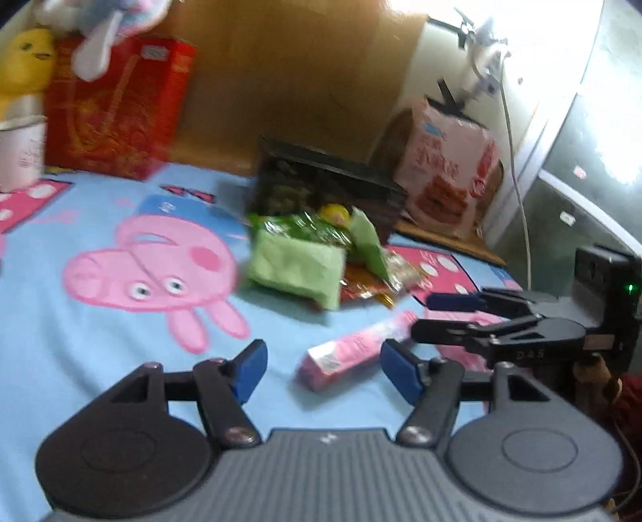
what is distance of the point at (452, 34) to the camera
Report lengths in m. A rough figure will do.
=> About 0.42 m.
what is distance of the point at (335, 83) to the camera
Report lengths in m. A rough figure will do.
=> About 0.43 m.
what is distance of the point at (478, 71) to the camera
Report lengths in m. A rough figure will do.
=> About 0.41 m.
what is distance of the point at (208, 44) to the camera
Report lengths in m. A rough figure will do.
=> About 0.34 m.
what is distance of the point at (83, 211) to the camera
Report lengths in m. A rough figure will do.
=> About 0.23 m.
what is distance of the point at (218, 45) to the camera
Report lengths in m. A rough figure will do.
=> About 0.35 m.
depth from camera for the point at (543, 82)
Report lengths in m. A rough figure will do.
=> Its depth is about 0.51 m.
